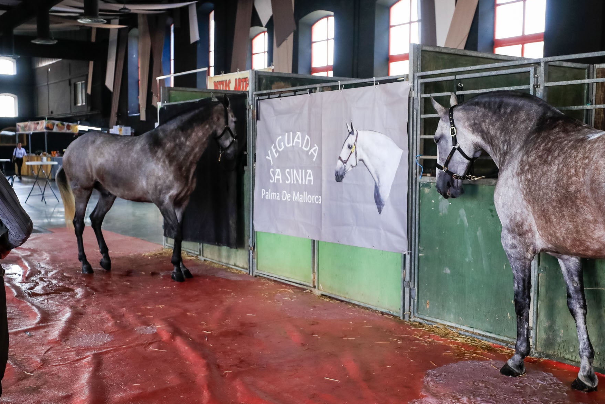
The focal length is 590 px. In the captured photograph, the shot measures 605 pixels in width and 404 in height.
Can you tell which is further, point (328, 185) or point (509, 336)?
point (328, 185)

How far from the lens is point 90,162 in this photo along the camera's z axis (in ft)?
22.6

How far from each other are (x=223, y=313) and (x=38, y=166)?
648 inches

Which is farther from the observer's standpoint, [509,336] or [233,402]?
[509,336]

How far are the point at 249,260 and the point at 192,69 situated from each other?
1017 centimetres

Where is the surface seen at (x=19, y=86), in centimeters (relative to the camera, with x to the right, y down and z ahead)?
(-1336, -540, 2816)

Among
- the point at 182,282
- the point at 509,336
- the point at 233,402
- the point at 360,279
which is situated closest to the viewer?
the point at 233,402

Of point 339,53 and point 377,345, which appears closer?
point 377,345

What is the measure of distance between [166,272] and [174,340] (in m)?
2.47

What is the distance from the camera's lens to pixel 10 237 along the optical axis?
233 cm

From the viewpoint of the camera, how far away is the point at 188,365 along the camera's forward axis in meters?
3.73

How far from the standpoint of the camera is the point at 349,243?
16.3 ft

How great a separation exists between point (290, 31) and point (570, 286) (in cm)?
932

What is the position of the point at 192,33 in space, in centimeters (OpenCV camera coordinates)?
(-284, -433, 1540)

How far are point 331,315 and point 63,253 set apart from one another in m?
4.40

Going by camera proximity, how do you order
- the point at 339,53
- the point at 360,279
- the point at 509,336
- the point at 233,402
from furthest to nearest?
the point at 339,53, the point at 360,279, the point at 509,336, the point at 233,402

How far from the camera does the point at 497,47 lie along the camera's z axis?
324 inches

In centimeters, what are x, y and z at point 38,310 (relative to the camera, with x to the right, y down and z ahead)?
(-223, 92, 501)

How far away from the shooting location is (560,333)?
12.3 ft

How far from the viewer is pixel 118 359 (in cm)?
385

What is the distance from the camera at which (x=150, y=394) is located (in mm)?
3286

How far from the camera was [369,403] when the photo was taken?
3136mm

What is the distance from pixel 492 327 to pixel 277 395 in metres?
1.70
